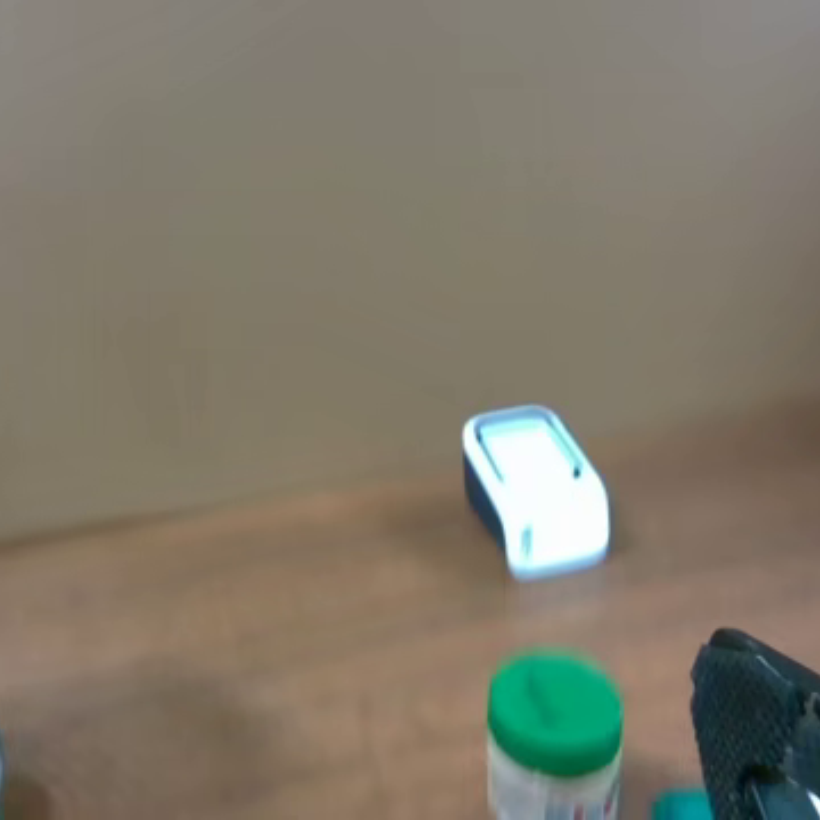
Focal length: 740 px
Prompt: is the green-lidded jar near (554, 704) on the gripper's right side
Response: Yes.

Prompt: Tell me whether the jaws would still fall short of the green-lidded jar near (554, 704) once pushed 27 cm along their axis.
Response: No.

